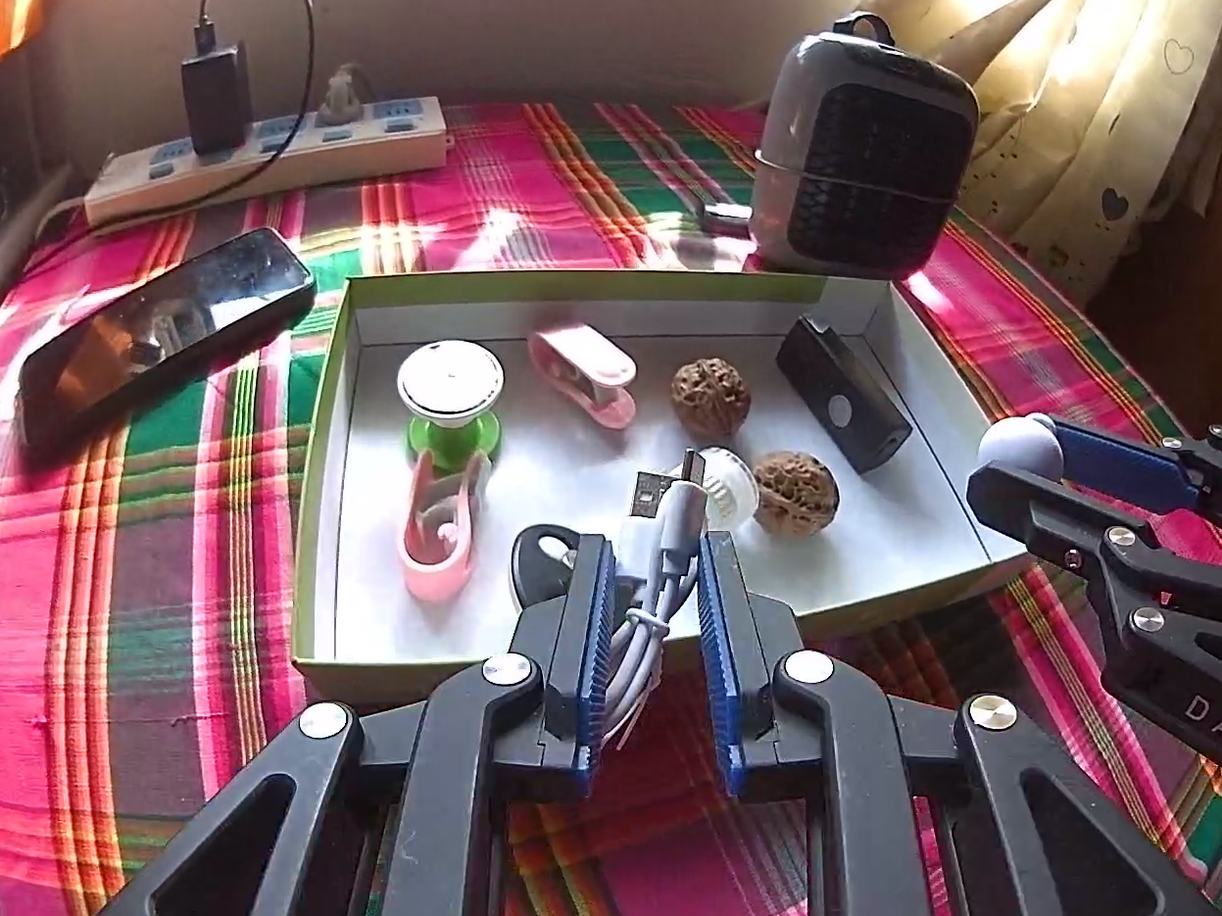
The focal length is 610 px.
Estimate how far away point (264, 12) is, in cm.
33.7
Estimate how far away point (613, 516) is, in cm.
19.7
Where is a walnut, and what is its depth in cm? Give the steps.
Position in the image: (796, 485)
Edge pixels: (794, 452), (799, 537)
Span in the image = √((799 - 794)² + (537 - 452)²) = 85 px
Physical span ≈ 2.8 cm
Depth = focal length · physical span / span in the image = 610 · 2.8 / 85 = 20.1 cm
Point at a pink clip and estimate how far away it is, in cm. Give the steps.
Position in the image: (583, 365)
Edge pixels: (542, 330), (635, 407)
Span in the image = √((635 - 542)² + (407 - 330)²) = 121 px
Physical span ≈ 4.4 cm
Depth = focal length · physical span / span in the image = 610 · 4.4 / 121 = 22.2 cm
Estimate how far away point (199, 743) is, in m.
0.115
